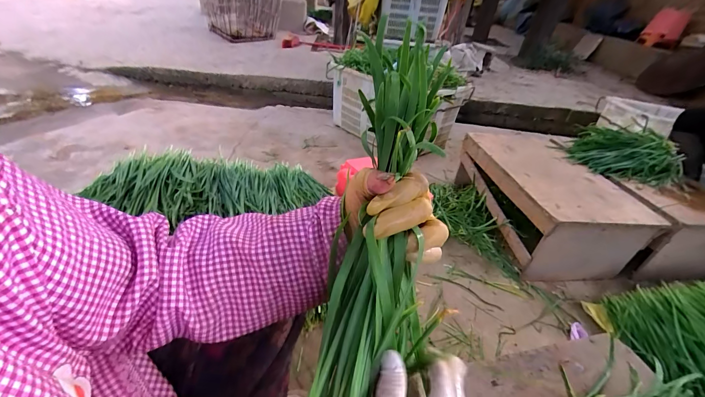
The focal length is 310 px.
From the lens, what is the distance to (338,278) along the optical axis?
26.9cm

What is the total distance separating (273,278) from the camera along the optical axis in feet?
0.998

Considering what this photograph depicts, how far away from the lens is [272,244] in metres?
0.308

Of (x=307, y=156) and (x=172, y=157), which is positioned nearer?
(x=172, y=157)

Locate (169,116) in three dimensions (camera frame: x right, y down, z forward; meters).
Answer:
(-1.010, -0.452, 1.692)

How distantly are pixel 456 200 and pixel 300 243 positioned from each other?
969 mm

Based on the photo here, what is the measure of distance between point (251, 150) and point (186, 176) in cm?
61.1

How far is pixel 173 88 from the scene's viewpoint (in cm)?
209.0

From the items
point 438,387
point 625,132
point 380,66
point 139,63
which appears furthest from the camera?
point 139,63

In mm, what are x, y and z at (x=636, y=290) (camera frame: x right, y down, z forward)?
(849, 274, 915)

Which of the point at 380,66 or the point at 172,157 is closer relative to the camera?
the point at 380,66

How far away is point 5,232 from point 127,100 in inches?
85.66

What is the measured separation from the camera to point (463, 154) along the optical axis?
4.336ft

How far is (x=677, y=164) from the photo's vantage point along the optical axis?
1.140 metres

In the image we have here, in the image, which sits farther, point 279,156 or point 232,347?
point 279,156

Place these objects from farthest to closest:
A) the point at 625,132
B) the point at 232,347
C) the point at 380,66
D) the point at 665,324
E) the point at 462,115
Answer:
the point at 462,115, the point at 625,132, the point at 665,324, the point at 232,347, the point at 380,66

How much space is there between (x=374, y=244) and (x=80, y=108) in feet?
7.501

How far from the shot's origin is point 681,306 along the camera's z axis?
823mm

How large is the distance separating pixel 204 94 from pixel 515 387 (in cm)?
230.8

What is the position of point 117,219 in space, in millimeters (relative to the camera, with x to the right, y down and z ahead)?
(-217, 19, 283)

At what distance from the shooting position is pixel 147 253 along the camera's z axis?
0.272 metres

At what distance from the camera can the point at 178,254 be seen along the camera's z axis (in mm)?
288

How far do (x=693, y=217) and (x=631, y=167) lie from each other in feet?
0.882
